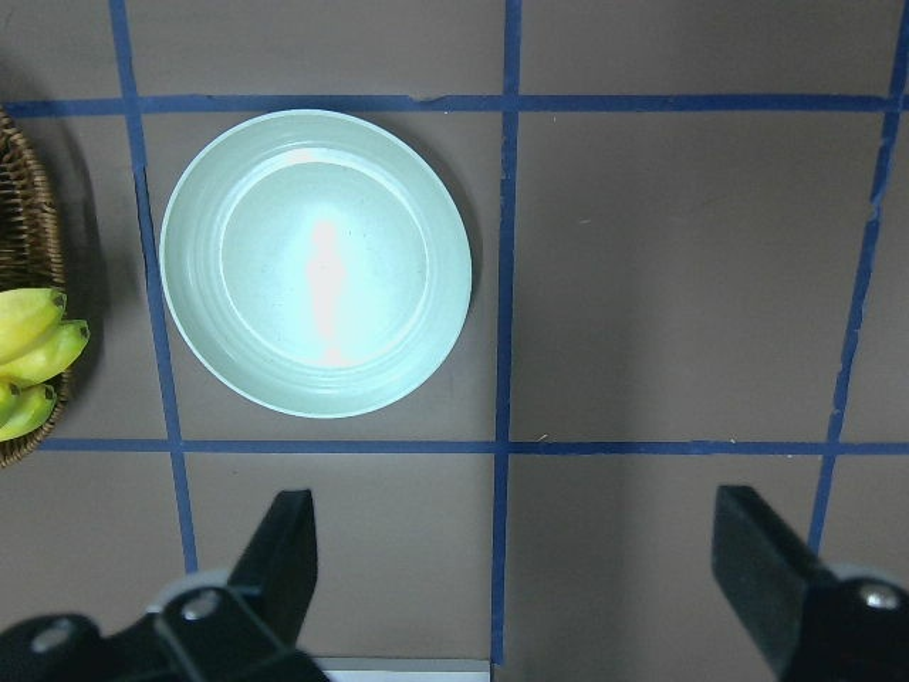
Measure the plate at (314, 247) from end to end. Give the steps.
True span ≈ 19.6 cm
Opposite edges: (161, 263), (469, 263)
Span in the image = 469 − 161 = 308 px
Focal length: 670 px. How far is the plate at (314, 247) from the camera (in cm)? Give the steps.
Depth = focal length × true span ÷ span in the image = 670 × 19.6 ÷ 308 = 42.6 cm
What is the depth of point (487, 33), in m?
0.40
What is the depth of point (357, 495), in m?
0.50
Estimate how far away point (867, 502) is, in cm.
49.9
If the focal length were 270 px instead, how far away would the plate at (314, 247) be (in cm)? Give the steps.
Depth = focal length × true span ÷ span in the image = 270 × 19.6 ÷ 308 = 17.2 cm
